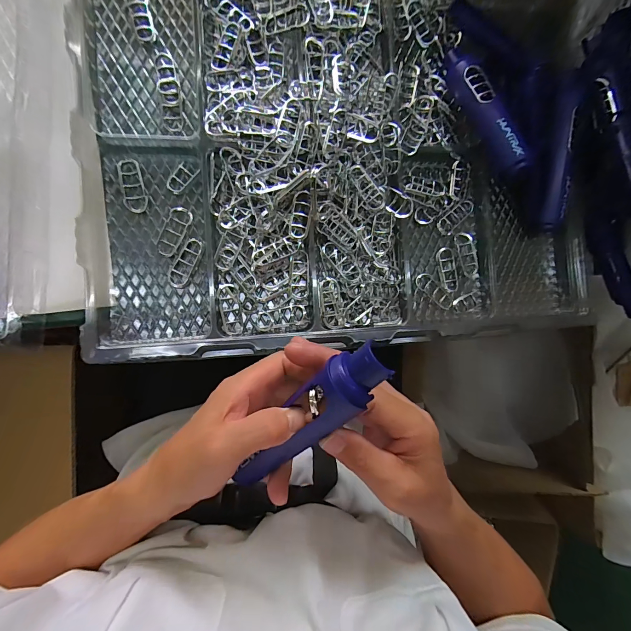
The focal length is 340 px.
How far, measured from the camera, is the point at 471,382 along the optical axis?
0.90 m

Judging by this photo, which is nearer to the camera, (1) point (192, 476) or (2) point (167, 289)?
(1) point (192, 476)

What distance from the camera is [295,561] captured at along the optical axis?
25.6 cm

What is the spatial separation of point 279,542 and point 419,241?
1.103ft

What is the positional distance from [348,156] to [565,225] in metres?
0.28

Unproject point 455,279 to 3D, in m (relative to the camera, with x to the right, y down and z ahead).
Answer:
(0.165, -0.042, 0.399)

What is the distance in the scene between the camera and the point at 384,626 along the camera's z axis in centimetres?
22.2

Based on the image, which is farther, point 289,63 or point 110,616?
point 289,63

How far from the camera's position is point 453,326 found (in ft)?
1.32

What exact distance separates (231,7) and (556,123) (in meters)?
0.38

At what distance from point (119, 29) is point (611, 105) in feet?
1.76

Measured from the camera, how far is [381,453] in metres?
0.23

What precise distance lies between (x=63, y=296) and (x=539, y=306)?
54.7 cm

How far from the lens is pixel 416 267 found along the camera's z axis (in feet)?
1.30

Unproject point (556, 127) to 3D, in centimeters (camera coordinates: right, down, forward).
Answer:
(27.7, -21.7, 38.7)

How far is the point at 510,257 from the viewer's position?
42.0cm

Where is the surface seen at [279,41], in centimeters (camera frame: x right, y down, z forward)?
(-4.0, -30.6, 37.5)

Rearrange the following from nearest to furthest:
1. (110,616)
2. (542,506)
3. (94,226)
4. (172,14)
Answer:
(110,616) → (94,226) → (172,14) → (542,506)

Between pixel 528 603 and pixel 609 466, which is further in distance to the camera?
pixel 609 466

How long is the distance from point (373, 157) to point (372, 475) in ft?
1.03

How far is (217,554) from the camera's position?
0.26 meters

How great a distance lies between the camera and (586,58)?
372 millimetres

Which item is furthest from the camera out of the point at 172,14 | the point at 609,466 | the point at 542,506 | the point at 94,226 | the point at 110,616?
the point at 542,506
